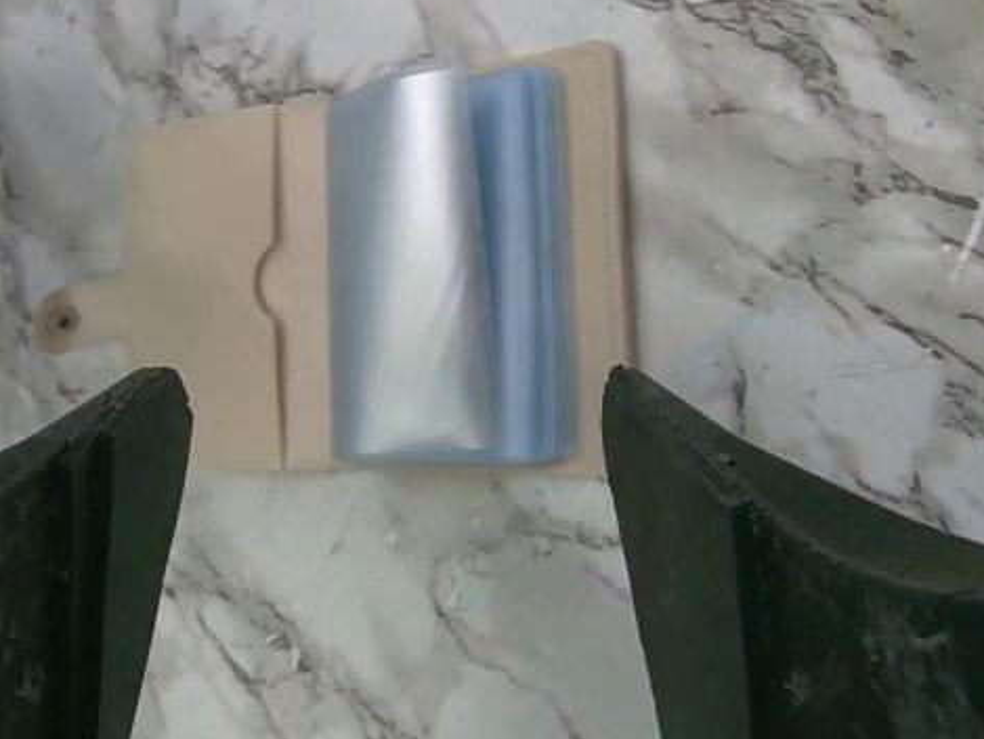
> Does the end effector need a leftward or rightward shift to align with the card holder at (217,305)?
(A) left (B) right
(A) left
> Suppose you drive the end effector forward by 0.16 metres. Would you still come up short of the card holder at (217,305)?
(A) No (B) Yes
(A) No
